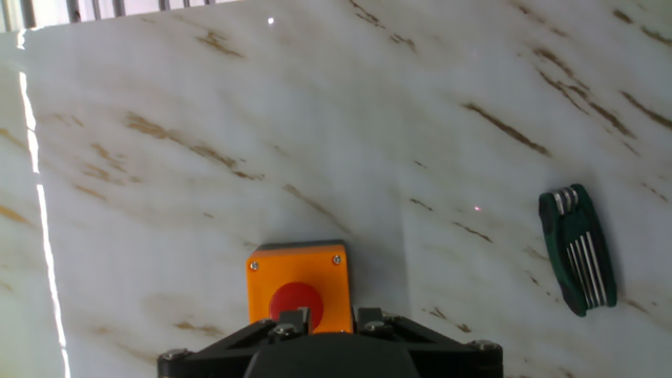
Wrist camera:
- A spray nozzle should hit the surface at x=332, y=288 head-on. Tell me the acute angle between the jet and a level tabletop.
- 87°
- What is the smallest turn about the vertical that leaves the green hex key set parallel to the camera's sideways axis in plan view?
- 74°
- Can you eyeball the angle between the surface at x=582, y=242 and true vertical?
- 84°
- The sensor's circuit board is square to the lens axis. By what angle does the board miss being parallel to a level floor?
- 3°
